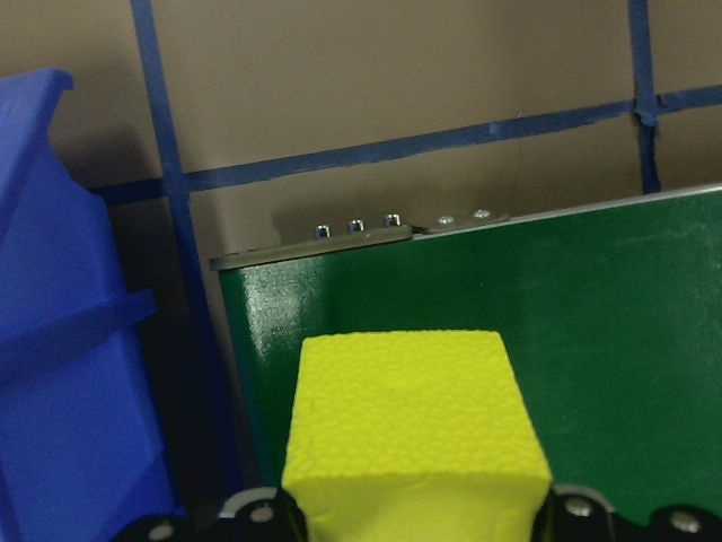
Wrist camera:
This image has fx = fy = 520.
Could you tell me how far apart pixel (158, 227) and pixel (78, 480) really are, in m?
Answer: approx. 0.130 m
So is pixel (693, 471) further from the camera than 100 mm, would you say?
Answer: yep
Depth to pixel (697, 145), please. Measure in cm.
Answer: approx. 26.7 cm
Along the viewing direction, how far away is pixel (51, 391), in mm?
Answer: approx. 182 mm
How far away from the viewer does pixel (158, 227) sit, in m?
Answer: approx. 0.273 m
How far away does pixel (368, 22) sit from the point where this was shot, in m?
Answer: approx. 0.259 m
